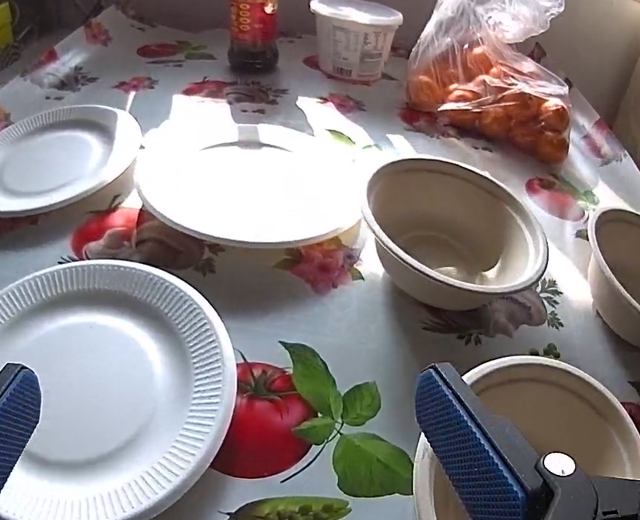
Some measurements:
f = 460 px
depth order the surface at column 335, row 129 vs the surface at column 265, row 170 - farther: the surface at column 335, row 129
camera-to-surface at column 285, row 217 distance: 33.3 centimeters
Euclidean the surface at column 285, row 217–the surface at column 265, row 170: 6.2 centimeters
the surface at column 414, row 347 ↔ the surface at column 582, row 199 distance: 28.6 centimeters
the surface at column 582, row 199 distance from lens: 41.4 centimeters
depth reading for the surface at column 301, row 159: 38.8 centimeters
depth to the surface at column 414, row 347: 26.7 centimeters
